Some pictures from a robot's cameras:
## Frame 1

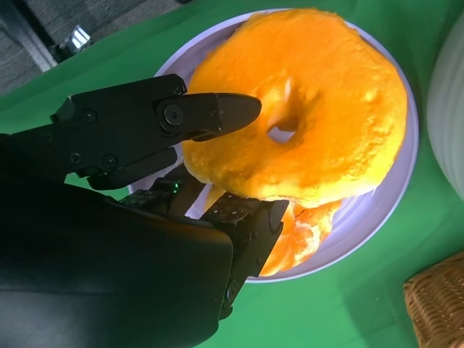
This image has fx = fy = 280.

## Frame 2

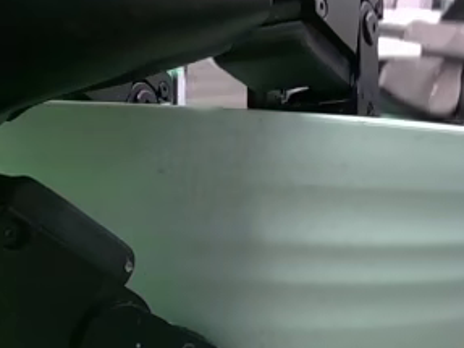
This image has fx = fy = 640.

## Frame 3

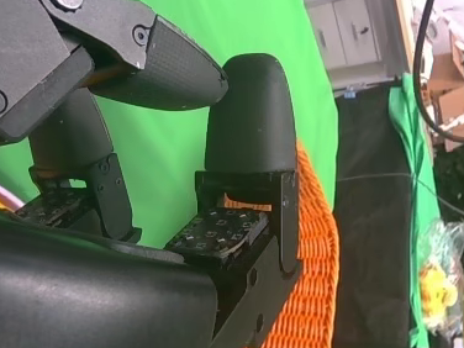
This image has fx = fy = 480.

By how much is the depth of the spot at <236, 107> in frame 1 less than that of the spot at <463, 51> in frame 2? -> 179.1 centimeters
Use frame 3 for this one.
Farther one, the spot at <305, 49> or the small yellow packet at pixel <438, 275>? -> the small yellow packet at pixel <438, 275>
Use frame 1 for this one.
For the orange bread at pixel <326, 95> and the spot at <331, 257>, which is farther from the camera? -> the spot at <331, 257>
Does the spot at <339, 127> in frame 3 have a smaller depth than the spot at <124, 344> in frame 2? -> nope
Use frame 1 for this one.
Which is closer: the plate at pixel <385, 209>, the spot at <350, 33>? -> the spot at <350, 33>
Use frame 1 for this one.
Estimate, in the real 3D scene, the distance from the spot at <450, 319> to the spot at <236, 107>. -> approx. 25.0 centimeters
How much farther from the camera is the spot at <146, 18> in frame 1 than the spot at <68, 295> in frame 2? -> 60.3 centimeters
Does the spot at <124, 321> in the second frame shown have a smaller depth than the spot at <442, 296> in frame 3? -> yep
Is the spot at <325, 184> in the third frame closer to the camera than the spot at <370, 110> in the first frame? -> nope
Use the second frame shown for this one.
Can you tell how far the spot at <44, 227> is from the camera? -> approx. 10.2 centimeters
